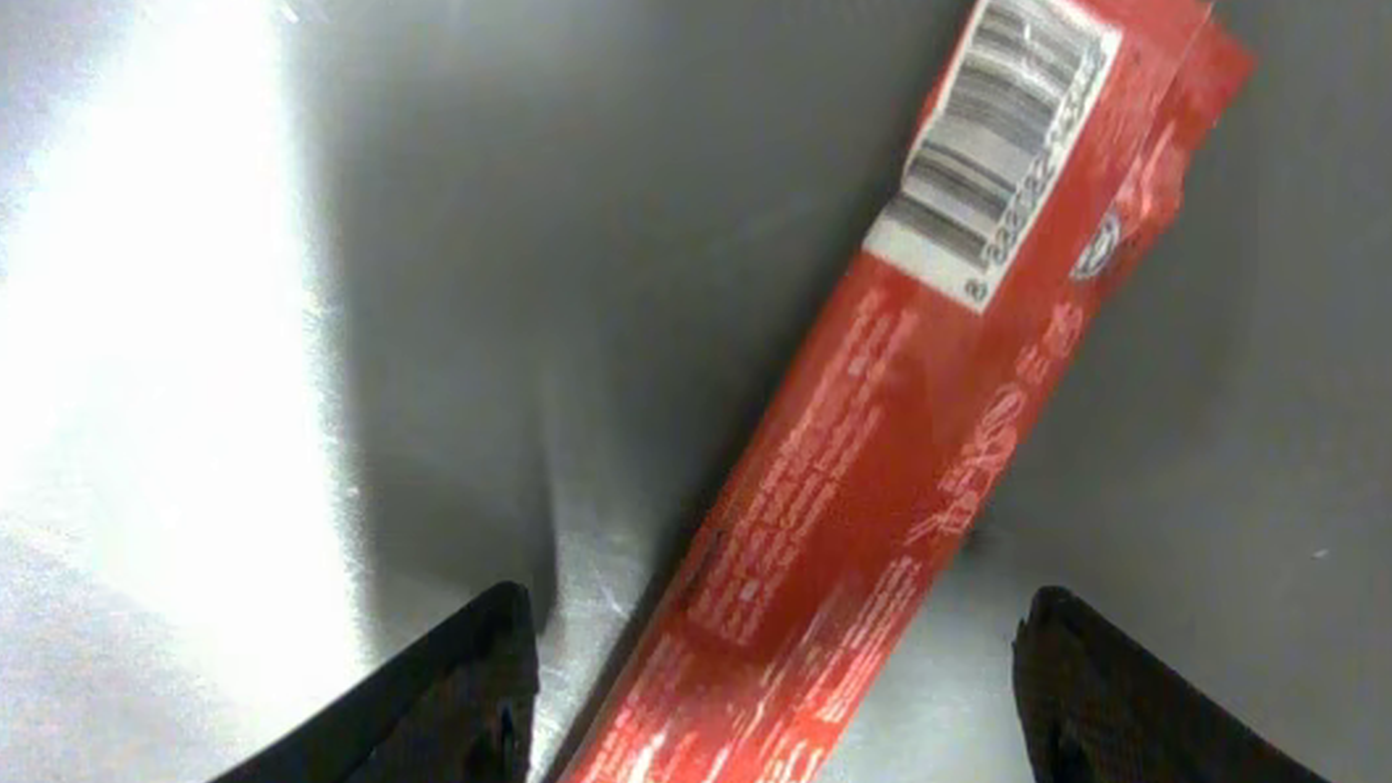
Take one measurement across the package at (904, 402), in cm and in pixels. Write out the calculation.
Physical span ≈ 2.5 cm
Edges: (802, 348), (1009, 457)
Span in the image = √((1009 − 802)² + (457 − 348)²) = 234 px
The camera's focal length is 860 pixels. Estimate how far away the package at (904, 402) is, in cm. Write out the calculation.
Depth = focal length × physical span / span in the image = 860 × 2.5 / 234 = 9.2 cm
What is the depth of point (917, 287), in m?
0.090
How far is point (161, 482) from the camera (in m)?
0.092
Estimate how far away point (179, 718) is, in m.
0.097
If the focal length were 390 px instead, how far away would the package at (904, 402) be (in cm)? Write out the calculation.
Depth = focal length × physical span / span in the image = 390 × 2.5 / 234 = 4.2 cm
